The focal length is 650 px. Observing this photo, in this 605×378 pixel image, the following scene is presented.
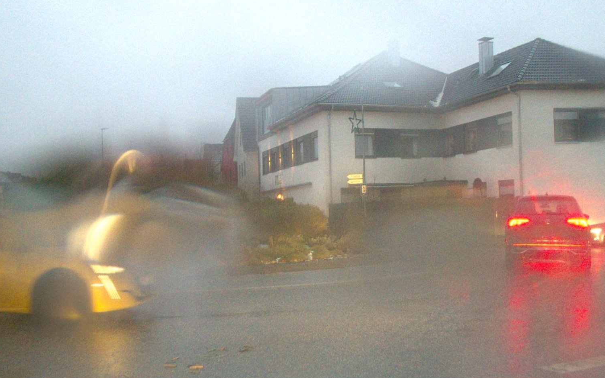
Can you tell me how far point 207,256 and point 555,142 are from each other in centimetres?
2480

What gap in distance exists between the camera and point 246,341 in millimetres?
7363

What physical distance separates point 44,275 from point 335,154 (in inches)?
1220

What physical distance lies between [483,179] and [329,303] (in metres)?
28.6

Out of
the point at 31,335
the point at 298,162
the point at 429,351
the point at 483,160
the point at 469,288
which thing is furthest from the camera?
the point at 298,162

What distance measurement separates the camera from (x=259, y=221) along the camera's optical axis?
15.6 metres

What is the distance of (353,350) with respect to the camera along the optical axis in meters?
6.72

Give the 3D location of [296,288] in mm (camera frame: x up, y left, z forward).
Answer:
(-1649, 100, 11295)

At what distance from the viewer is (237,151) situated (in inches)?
2543

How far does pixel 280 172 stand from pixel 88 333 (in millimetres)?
38967

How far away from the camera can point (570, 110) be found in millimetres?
33438

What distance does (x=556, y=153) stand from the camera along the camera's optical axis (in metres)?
33.2

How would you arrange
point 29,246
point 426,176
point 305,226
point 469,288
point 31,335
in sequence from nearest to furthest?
point 31,335
point 29,246
point 469,288
point 305,226
point 426,176

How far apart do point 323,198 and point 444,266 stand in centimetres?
2410

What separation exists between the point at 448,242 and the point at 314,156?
12.7 meters

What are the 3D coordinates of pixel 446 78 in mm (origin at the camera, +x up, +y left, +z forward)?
(7273, -9990, 45075)

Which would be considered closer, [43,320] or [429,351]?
[429,351]

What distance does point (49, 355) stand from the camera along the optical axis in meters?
6.66

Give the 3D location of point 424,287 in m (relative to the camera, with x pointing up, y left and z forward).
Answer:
(-1.63, -2.11, 11.22)

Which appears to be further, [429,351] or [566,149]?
[566,149]

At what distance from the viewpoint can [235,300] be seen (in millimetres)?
10153

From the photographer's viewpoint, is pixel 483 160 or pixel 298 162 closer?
pixel 483 160

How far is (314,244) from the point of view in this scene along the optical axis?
17116mm
